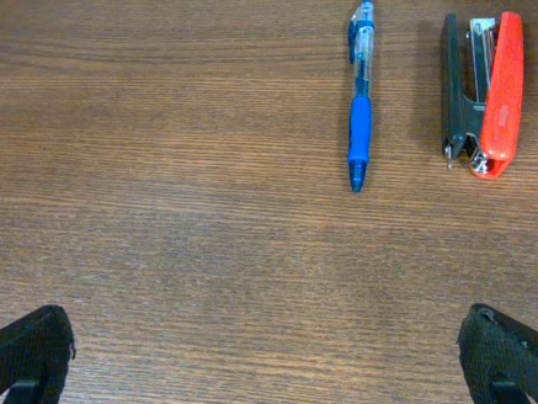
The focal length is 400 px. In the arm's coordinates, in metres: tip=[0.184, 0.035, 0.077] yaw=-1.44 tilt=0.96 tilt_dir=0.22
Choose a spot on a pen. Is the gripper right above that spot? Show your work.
Pen: pixel (358, 109)
Spot straight below the gripper: (293, 359)
Gap right in the picture: about 0.039 m
Gap up in the picture: about 0.124 m
Picture right, in the arm's axes = (cos(yaw), sin(yaw)) = (cos(-1.44), sin(-1.44)) = (0.130, -0.991)
Picture up, in the arm's axes = (-sin(yaw), cos(yaw)) = (0.991, 0.130)
Move = gap right * picture right + gap up * picture up = 0.039 * (0.130, -0.991) + 0.124 * (0.991, 0.130) = (0.128, -0.023) m
Goal = tip + move = (0.184, 0.035) + (0.128, -0.023) = (0.312, 0.012) m
Distance to move = sqrt(0.128^2 + (-0.023)^2) = 0.130 m
Lined up (within 0.02 m)? 0.130 >= 0.02, so no
